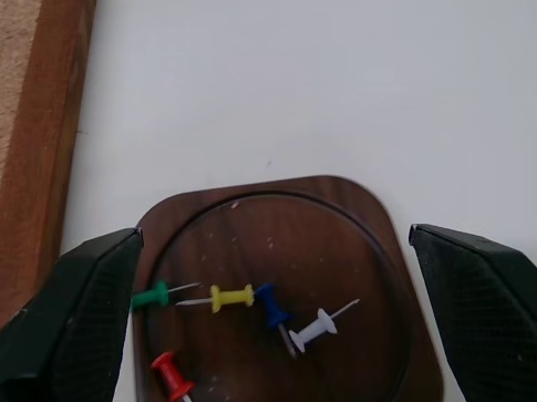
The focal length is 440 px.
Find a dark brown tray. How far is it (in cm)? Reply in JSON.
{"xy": [358, 400], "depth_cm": 12.7}
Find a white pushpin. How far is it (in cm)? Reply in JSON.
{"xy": [321, 326], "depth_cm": 13.6}
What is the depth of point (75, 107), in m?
0.172
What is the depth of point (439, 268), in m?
0.094
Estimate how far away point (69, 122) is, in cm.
16.6
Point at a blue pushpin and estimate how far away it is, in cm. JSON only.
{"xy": [277, 315], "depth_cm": 13.6}
